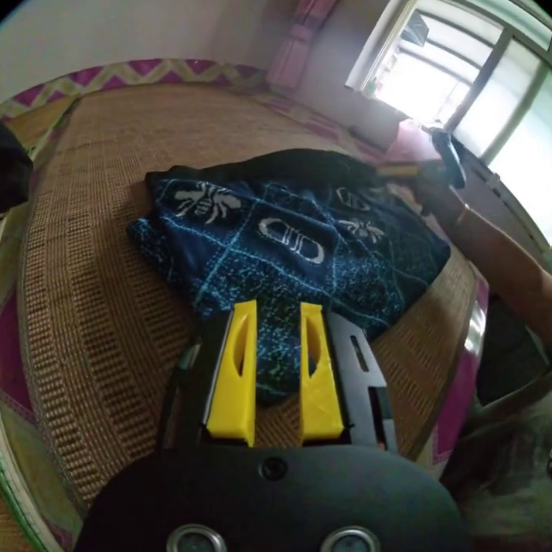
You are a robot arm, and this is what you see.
### Which of these is closer to the viewer: the surface at column 301, row 137 or the surface at column 130, row 264?
The surface at column 130, row 264.

### Is the surface at column 140, row 449 farther from the camera than the surface at column 240, row 157? Return a boolean.
False

### Between the surface at column 103, row 276 and the surface at column 195, row 184, what's closest to the camera?
The surface at column 103, row 276.

### In the actual world, the surface at column 105, row 288 is how far from the surface at column 130, row 264? A rough figure will do.
2 in.

